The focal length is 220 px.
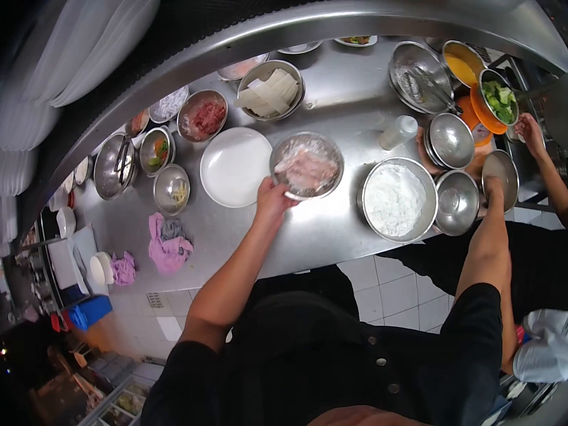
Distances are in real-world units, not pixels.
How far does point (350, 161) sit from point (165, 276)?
2.495 ft

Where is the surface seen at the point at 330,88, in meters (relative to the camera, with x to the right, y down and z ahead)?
(0.129, -0.369, 0.560)

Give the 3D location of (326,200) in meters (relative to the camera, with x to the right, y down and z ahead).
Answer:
(0.121, -0.035, 0.611)

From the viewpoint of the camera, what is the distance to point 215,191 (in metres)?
0.620

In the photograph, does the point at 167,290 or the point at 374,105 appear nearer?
the point at 374,105

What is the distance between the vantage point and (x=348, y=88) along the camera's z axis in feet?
1.800

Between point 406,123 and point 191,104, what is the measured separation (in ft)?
2.020

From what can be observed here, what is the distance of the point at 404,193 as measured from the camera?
53.9 cm

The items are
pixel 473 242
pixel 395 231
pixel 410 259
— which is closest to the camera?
pixel 473 242

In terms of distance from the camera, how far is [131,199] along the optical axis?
0.716 m

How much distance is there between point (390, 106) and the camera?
0.549m

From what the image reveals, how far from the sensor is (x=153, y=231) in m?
0.665

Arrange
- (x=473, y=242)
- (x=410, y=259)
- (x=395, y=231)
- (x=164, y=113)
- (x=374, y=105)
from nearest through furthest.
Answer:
1. (x=473, y=242)
2. (x=395, y=231)
3. (x=374, y=105)
4. (x=164, y=113)
5. (x=410, y=259)

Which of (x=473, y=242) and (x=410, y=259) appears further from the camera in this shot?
(x=410, y=259)

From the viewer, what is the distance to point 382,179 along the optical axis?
548mm

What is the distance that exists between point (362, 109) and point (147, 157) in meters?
0.735

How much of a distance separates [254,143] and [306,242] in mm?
317

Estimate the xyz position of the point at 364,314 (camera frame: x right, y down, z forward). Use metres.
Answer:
(0.625, 0.812, 1.523)

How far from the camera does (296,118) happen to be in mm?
623

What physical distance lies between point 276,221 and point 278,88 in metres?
0.349

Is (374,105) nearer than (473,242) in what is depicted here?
No

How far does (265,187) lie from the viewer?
0.495 meters

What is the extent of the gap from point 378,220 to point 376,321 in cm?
142.5
